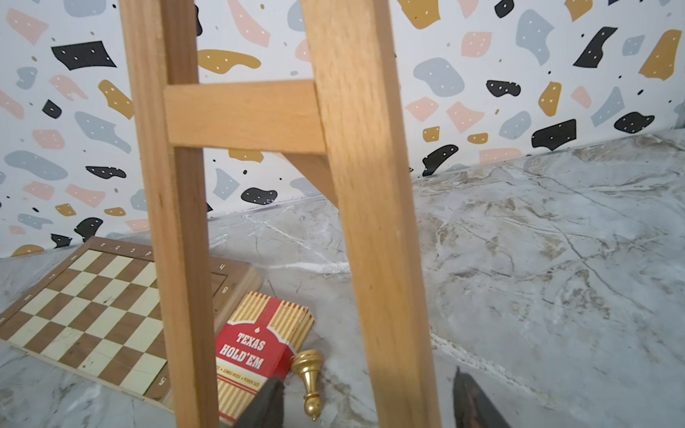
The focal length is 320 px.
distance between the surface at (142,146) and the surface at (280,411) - 95 mm.
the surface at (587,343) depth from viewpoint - 219 mm.
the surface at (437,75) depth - 353 mm.
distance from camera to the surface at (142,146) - 120 mm.
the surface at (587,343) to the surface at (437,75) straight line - 279 mm.
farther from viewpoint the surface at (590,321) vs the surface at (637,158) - The surface at (637,158).
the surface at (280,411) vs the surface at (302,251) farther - The surface at (302,251).
